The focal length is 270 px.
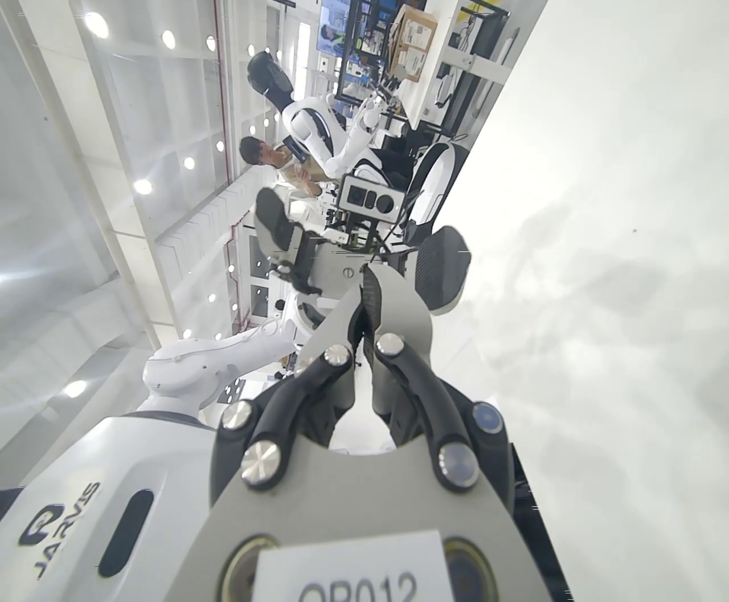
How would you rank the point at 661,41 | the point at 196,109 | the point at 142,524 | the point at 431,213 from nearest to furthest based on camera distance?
the point at 661,41, the point at 142,524, the point at 431,213, the point at 196,109

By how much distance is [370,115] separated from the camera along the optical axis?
48.44 inches

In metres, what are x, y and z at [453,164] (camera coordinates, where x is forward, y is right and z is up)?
(1.421, 0.467, 0.676)

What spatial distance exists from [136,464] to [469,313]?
1.547 ft

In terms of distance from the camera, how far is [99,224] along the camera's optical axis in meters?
3.048

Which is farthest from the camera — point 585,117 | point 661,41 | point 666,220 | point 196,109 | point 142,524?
point 196,109

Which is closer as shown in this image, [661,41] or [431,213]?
[661,41]

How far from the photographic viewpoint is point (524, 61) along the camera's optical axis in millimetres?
359

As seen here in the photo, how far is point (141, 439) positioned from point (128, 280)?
14.374ft

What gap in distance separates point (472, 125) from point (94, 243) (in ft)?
14.606

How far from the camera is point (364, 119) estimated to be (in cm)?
126.1

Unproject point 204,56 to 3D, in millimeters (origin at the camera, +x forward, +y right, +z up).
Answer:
(3822, -2508, 3468)

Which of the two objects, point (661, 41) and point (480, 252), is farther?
point (480, 252)

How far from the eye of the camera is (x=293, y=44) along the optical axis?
4.558 meters

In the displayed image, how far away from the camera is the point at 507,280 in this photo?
0.996 feet

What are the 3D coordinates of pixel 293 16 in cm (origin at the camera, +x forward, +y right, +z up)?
(436.4, -132.2, 462.7)

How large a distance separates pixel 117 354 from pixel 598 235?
553.8cm

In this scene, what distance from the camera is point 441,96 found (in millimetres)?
2374

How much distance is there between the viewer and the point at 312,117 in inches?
53.93

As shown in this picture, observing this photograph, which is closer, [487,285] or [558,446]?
[558,446]

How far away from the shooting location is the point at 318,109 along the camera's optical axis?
1.371m

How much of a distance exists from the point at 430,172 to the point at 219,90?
4732mm

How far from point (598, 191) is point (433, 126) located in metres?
2.402
